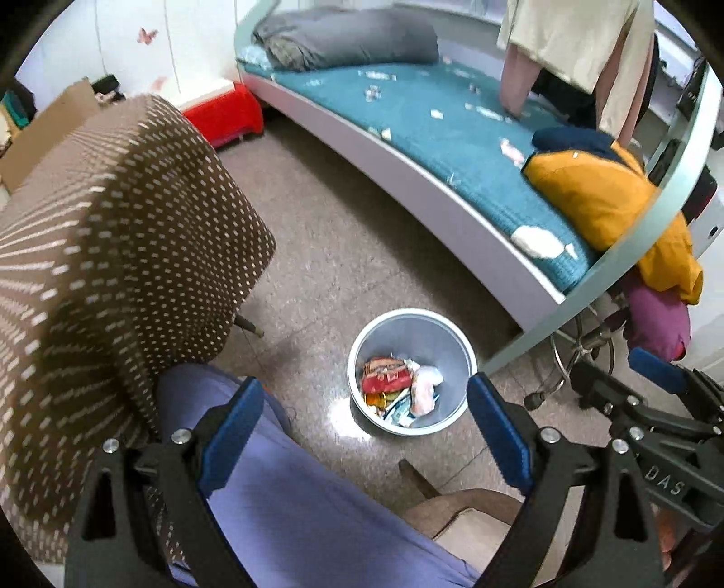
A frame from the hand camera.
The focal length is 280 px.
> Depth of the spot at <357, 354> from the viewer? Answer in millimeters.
Around 519 mm.
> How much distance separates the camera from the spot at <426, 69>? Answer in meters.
Around 1.003 m.
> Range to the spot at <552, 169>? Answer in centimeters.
Around 42.6 cm.
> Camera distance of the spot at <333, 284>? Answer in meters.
Around 0.871 m.
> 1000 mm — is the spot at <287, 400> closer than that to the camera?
Yes.
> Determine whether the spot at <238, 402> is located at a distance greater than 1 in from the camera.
Yes.
